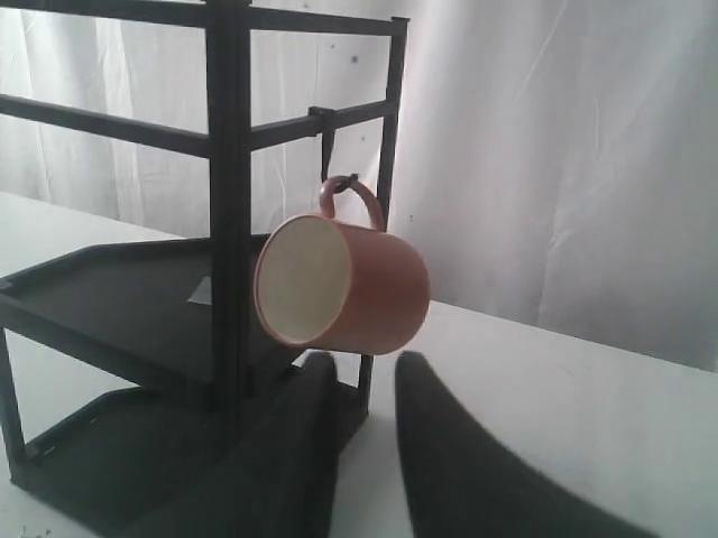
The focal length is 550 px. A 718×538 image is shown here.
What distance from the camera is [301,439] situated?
80 millimetres

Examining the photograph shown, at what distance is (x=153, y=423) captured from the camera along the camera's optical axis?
0.522m

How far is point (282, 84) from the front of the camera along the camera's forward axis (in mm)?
906

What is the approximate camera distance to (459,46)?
0.828 metres

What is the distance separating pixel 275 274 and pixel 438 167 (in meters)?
0.560

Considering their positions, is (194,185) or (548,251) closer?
(548,251)

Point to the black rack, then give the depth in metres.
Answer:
[231,223], 0.294 metres

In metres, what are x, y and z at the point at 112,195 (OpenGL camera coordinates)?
(-0.470, 0.099, -1.069)

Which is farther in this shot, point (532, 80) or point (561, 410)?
point (532, 80)

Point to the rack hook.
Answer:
(328, 149)

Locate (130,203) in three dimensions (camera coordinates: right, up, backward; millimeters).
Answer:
(-431, 83, -1056)

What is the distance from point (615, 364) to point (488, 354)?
7.16 inches

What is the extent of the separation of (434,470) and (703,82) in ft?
2.643

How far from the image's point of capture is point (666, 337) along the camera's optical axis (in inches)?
32.09

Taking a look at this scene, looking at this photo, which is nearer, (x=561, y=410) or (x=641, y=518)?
(x=641, y=518)

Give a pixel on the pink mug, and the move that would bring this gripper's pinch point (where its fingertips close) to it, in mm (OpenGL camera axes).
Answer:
(347, 284), offset (-6, 10, -201)

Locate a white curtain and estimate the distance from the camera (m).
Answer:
(561, 147), 0.796 m

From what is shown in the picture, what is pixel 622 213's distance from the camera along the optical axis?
78.6cm

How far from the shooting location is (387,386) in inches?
3.89

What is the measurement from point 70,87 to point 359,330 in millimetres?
964

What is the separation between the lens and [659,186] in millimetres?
758
